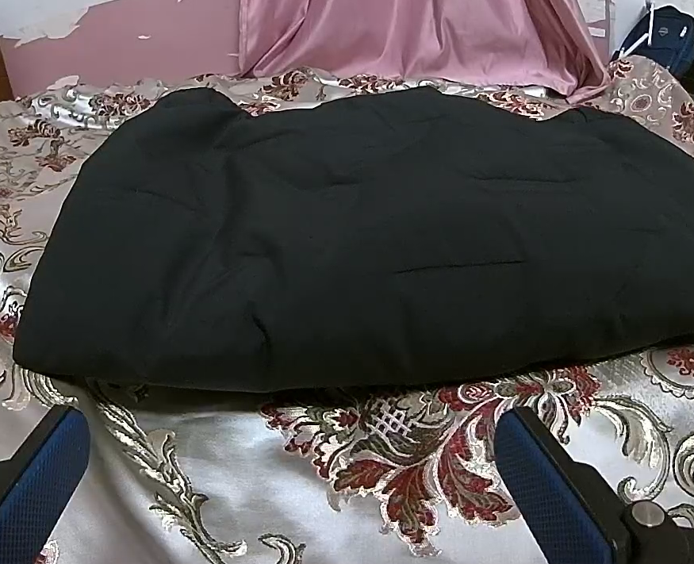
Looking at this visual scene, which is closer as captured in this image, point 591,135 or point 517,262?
point 517,262

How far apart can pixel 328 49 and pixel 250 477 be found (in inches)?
51.69

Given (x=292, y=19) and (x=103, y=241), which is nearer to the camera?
(x=103, y=241)

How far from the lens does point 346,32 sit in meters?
1.287

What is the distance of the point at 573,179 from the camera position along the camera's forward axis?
0.969ft

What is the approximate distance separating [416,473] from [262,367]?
9.5 centimetres

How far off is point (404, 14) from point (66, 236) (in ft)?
4.381

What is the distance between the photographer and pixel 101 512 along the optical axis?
0.178m

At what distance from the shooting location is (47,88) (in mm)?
1333

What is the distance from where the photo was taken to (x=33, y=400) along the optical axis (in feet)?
0.667

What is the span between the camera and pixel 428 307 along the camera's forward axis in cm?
23.8

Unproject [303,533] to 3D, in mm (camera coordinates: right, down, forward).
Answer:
(-19, 124, 218)

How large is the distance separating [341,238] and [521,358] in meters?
0.119

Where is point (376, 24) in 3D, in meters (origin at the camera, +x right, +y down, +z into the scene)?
(0.102, -0.755, 1.305)

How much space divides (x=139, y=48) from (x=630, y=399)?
154.7cm

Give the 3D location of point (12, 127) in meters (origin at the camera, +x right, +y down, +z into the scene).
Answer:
(-0.880, -0.415, 1.038)

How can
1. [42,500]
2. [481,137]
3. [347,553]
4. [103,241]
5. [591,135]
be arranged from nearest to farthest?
[42,500]
[347,553]
[103,241]
[481,137]
[591,135]

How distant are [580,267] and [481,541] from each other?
15.0 cm

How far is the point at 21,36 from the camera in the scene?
1214mm

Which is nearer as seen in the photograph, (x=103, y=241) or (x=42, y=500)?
(x=42, y=500)

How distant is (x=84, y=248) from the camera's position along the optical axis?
0.787ft

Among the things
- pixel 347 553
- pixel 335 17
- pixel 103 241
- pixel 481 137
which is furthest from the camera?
pixel 335 17

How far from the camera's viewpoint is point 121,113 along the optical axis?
106.9 cm
